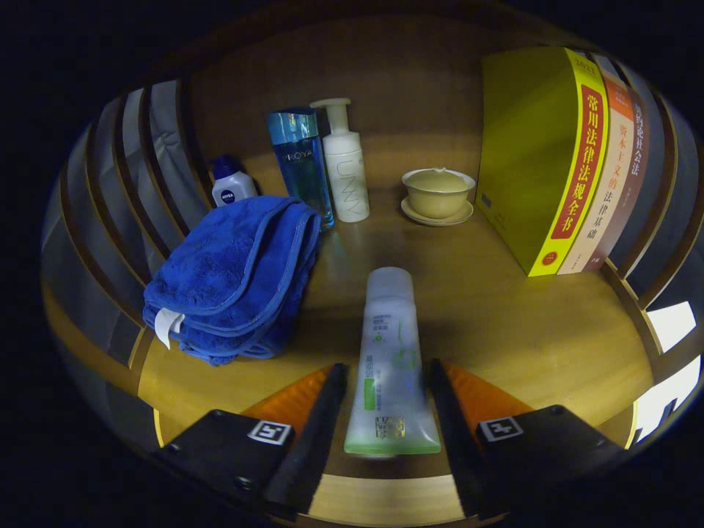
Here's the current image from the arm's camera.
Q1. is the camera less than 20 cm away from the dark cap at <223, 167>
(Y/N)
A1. N

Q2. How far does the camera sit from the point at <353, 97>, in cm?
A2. 28.8

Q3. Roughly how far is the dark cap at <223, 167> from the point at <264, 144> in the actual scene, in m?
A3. 0.086

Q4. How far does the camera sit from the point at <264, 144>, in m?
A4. 0.363

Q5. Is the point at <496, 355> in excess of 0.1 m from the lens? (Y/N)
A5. Y

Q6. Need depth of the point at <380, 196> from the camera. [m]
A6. 0.436

